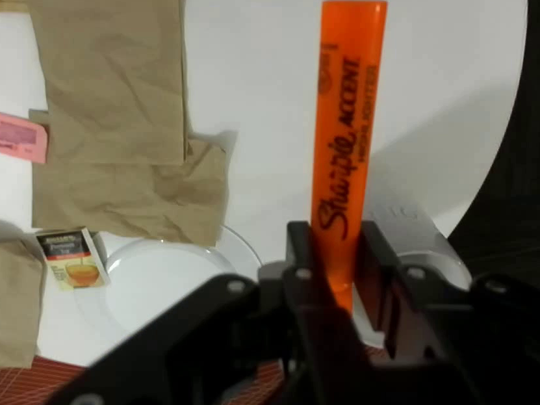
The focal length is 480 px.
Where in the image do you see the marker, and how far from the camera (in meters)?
(347, 114), 0.129 meters

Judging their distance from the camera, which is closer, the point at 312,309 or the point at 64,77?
the point at 312,309

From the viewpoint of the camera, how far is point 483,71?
0.379 meters

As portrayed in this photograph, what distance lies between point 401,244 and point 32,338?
39.2cm

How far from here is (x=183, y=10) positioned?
33.4 centimetres

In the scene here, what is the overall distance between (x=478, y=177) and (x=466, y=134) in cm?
4.6

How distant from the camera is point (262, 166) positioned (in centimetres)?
41.0

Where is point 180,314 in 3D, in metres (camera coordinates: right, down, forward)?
(-0.020, 0.026, 0.108)

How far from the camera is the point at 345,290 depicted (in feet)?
0.516

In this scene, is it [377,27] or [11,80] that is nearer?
[377,27]

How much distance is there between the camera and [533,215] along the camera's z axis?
4.458 ft

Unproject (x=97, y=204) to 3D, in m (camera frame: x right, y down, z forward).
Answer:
(-0.152, 0.002, 0.413)

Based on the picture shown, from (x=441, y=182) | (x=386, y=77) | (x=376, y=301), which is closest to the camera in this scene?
(x=376, y=301)

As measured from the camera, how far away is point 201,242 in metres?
0.442

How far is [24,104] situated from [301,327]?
0.342 metres

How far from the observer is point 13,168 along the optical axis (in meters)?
0.387

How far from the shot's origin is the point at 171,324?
0.104 meters

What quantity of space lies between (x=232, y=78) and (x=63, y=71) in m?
0.125
